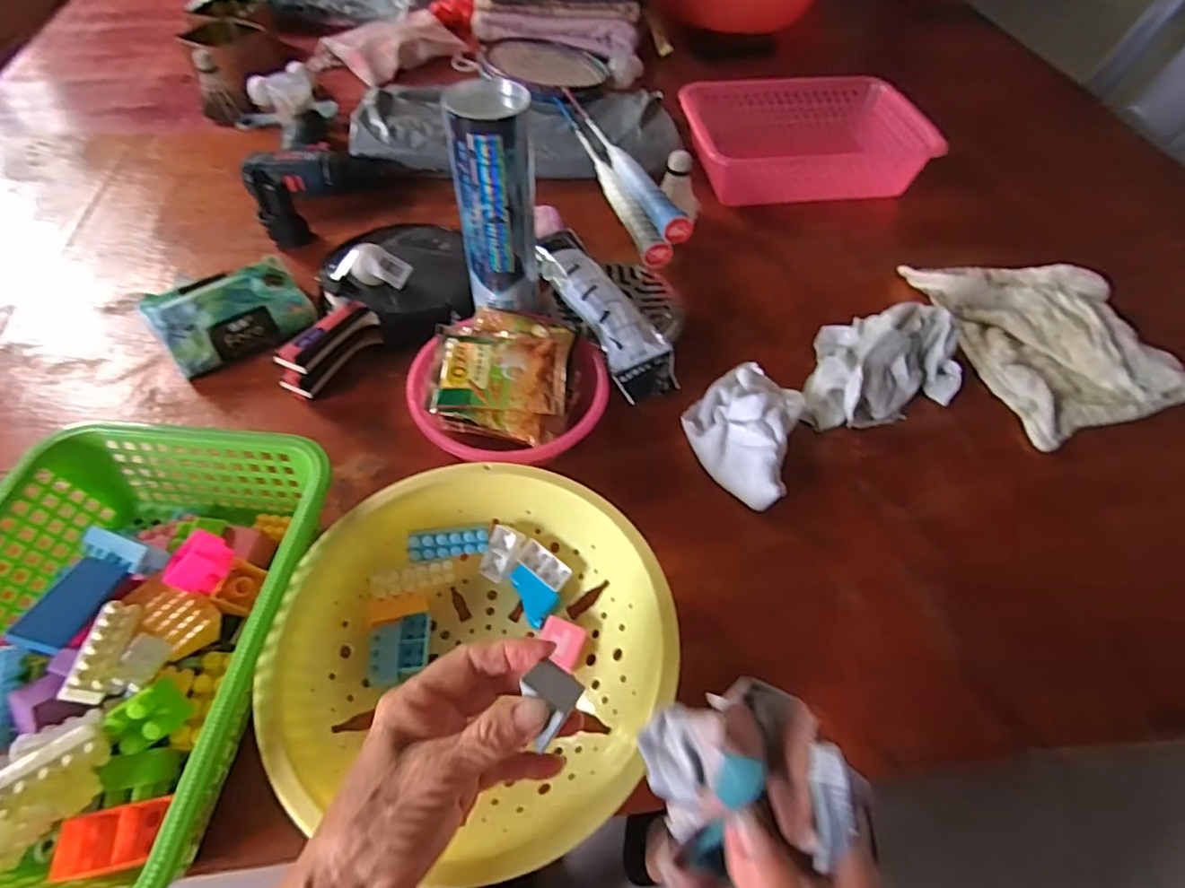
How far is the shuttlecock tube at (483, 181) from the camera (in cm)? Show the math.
Opposite edges: (485, 77), (494, 309)
Real size: about 20.4 cm
Size in pixels = sqrt((494 - 485)^2 + (309 - 77)^2) = 232 px
Focal length: about 590 px
Depth = focal length * real size / size in pixels = 590 * 20.4 / 232 = 51.9 cm
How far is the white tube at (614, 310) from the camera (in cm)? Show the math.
Opposite edges: (554, 233), (664, 393)
Real size: about 19.0 cm
Size in pixels = sqrt((664 - 554)^2 + (393 - 233)^2) = 194 px
Depth = focal length * real size / size in pixels = 590 * 19.0 / 194 = 57.8 cm
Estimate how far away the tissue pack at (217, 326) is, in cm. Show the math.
Opposite edges: (160, 341), (299, 286)
Real size: about 14.7 cm
Size in pixels = sqrt((299 - 160)^2 + (341 - 286)^2) = 149 px
Depth = focal length * real size / size in pixels = 590 * 14.7 / 149 = 58.2 cm
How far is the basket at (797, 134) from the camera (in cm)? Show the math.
Opposite edges: (694, 148), (945, 138)
Real size: about 34.0 cm
Size in pixels = sqrt((945 - 694)^2 + (148 - 138)^2) = 251 px
Depth = focal length * real size / size in pixels = 590 * 34.0 / 251 = 79.9 cm
